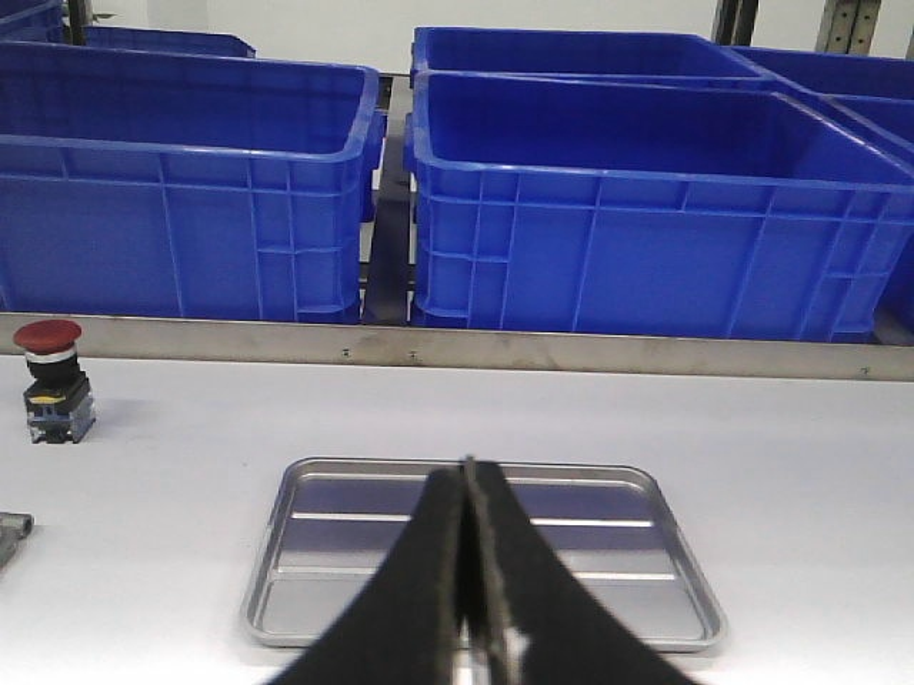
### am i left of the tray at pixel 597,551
Yes.

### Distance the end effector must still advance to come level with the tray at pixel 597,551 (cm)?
23.4 centimeters.

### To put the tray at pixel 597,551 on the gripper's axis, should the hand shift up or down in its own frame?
Down.

